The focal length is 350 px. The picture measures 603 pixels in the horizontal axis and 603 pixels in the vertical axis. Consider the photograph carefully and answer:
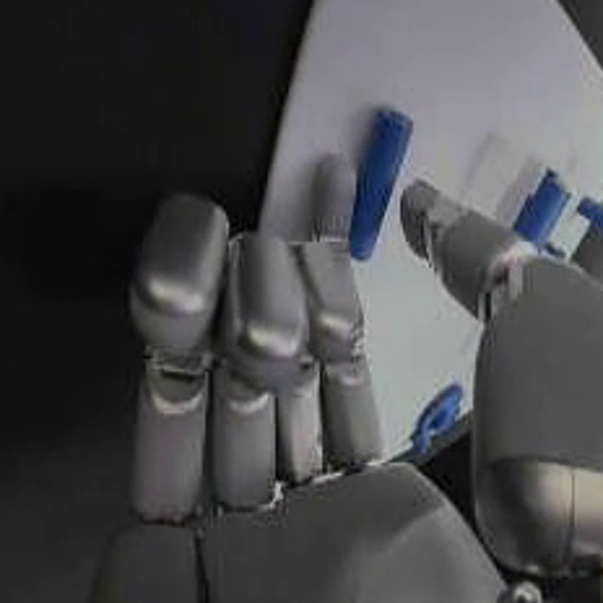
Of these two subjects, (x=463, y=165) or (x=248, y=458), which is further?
(x=463, y=165)

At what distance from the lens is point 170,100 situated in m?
0.097

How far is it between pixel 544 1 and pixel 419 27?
0.079m

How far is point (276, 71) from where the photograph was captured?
0.104 metres

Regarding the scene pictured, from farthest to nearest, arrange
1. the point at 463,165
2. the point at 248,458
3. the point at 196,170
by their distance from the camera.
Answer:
the point at 463,165 > the point at 196,170 > the point at 248,458

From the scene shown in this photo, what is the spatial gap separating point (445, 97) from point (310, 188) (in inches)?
2.60

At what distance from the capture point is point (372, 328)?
20.8 cm

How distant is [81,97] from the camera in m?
0.086

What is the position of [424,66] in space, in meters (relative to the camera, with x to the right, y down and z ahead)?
(0.045, -0.073, 0.116)

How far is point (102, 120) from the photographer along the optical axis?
92 mm

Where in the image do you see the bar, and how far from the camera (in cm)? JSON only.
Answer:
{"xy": [378, 183], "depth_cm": 12.9}

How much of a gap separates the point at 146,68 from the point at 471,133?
14.0cm

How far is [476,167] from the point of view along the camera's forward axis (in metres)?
0.161

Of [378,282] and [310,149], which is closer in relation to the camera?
[310,149]

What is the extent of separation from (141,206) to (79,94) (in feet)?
0.119

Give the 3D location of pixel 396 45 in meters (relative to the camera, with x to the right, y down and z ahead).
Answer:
(0.031, -0.073, 0.107)

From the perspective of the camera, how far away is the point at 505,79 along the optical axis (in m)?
0.133

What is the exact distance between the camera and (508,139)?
158mm
